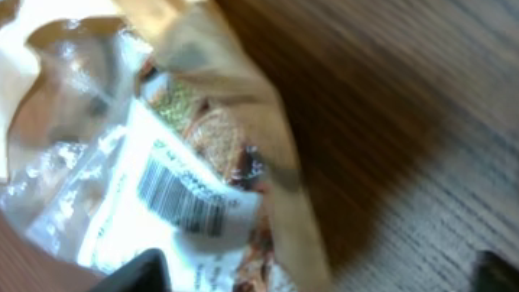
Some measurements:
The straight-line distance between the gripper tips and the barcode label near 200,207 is 0.036 metres.
